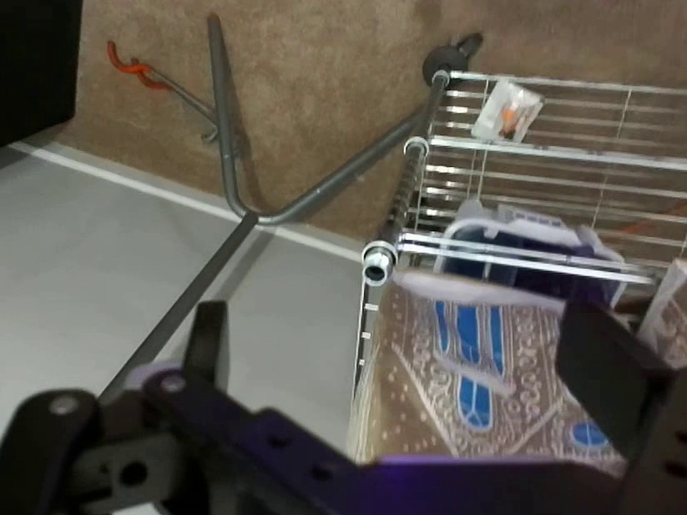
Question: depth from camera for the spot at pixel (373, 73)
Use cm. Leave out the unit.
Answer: 141.1

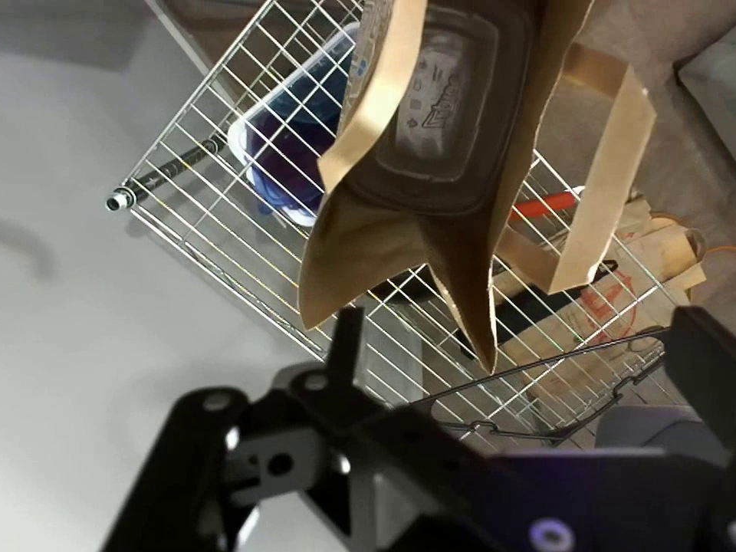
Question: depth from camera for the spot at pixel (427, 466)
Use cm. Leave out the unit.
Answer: 8.4

